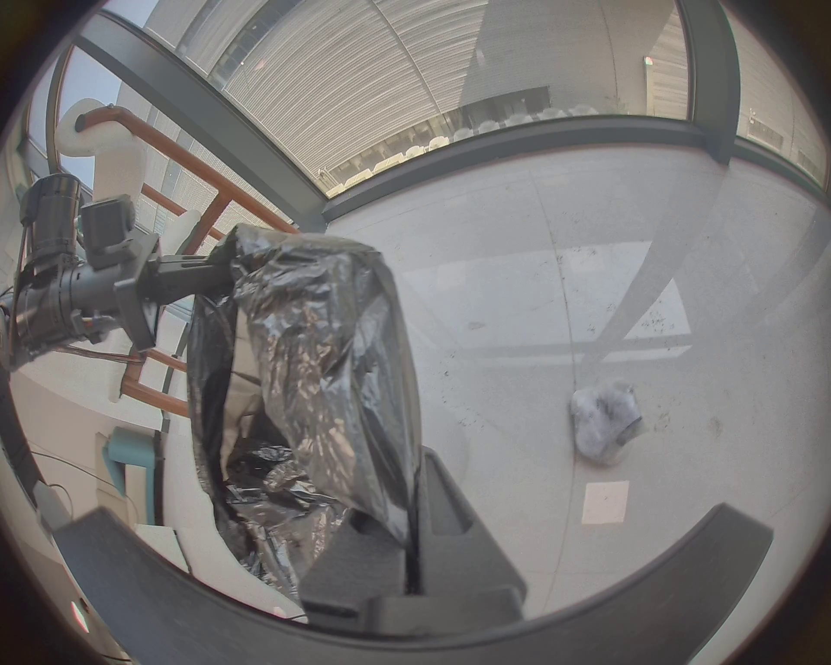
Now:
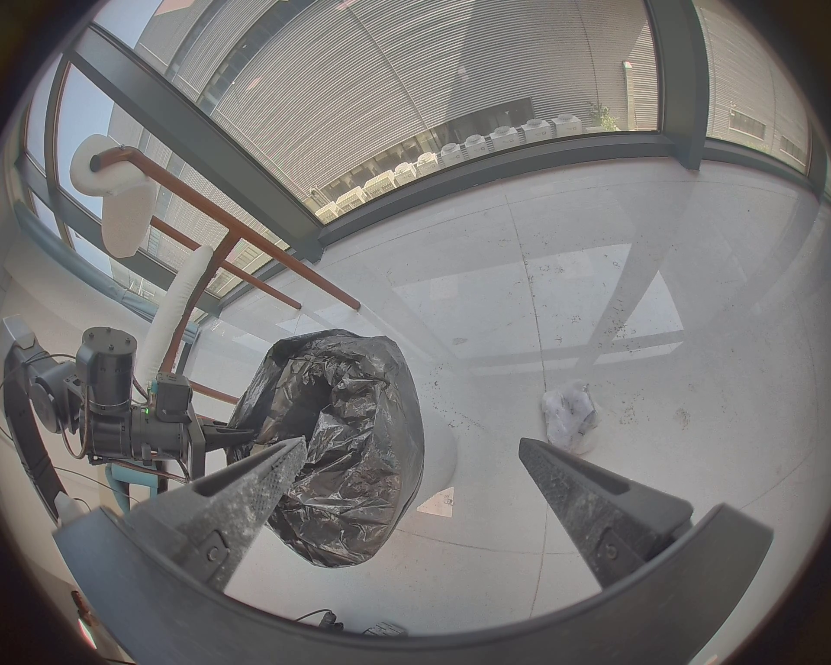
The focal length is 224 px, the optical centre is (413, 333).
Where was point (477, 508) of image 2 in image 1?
[487, 520]
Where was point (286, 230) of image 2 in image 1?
[292, 206]
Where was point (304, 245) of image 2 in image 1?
[309, 221]
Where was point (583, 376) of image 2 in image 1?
[617, 373]
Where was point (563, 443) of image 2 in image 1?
[595, 452]
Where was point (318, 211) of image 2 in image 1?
[326, 189]
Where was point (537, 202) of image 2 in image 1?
[564, 179]
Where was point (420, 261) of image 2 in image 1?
[433, 236]
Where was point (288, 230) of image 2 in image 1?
[293, 206]
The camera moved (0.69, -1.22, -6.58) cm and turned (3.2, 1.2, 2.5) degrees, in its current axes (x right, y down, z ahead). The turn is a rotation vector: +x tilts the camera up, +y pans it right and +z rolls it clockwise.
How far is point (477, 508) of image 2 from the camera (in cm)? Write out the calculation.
Match in image 1: (487, 520)
Lens distortion: too large to triangulate
Depth by eye ~ 32.1 cm
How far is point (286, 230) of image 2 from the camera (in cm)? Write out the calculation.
Match in image 1: (292, 206)
Lens distortion: too large to triangulate
Depth by eye ~ 78.4 cm
